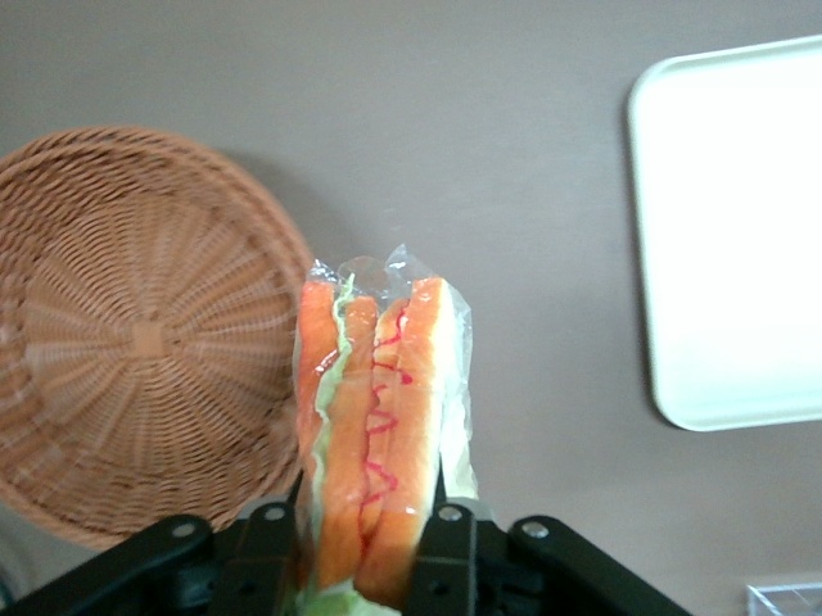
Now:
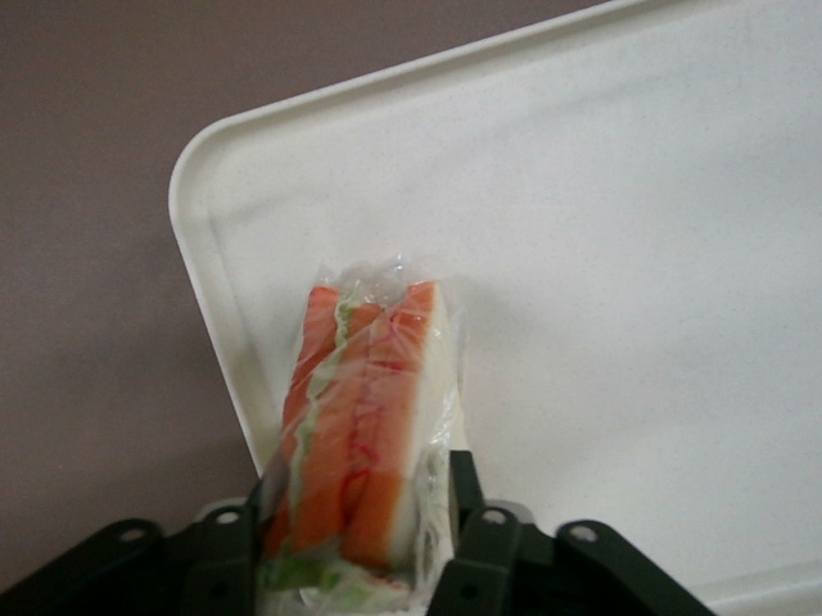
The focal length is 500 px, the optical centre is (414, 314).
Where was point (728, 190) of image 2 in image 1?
out of view
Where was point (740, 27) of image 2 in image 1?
out of view
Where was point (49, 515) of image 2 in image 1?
[493, 282]
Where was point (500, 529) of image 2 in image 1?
on the gripper
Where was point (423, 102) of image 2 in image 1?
[784, 62]
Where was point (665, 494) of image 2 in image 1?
out of view
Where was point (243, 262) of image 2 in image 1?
[659, 140]
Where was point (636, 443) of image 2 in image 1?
out of view
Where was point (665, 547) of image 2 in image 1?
out of view
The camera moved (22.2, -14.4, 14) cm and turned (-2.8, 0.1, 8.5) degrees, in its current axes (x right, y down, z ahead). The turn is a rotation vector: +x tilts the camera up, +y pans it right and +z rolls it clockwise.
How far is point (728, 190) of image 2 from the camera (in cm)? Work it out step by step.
In image 1: out of view, so can't triangulate
Estimated depth ≈ 19.7 cm
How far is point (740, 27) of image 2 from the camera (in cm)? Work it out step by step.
In image 1: out of view, so can't triangulate
Estimated depth ≈ 18.7 cm
